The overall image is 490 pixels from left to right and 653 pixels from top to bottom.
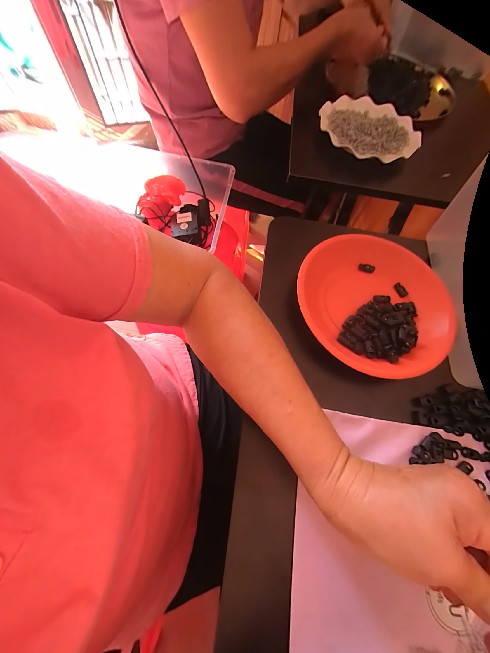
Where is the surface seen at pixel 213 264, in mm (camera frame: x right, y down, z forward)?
(-32, -63, 237)

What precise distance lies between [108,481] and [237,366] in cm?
12.1

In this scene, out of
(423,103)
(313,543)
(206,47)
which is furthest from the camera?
(423,103)

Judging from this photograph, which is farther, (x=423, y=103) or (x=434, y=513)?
(x=423, y=103)

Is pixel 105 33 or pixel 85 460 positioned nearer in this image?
pixel 85 460

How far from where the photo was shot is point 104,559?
0.155 m

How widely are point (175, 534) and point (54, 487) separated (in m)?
0.221

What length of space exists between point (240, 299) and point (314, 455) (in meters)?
0.148

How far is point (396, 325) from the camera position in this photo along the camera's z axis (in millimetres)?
290

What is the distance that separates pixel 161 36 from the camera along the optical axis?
47.6 cm

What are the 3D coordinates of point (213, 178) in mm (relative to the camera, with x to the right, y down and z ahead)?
(-89, -426, 671)

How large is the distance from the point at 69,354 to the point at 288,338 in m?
0.216

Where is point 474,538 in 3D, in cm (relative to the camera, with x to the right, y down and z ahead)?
(13.1, 12.1, 13.4)

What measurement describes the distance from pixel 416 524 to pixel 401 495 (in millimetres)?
15

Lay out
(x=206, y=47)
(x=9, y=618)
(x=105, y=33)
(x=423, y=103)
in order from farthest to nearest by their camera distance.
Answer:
(x=105, y=33), (x=423, y=103), (x=206, y=47), (x=9, y=618)

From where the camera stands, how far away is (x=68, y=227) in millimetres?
140

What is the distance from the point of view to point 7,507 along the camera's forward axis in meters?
0.122

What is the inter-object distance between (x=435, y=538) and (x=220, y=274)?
9.46 inches

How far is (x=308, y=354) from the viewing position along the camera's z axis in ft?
0.931

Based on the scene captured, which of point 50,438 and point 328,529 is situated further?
point 328,529

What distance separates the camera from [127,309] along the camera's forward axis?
18.5 centimetres

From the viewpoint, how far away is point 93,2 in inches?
36.16

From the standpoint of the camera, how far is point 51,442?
13.6cm
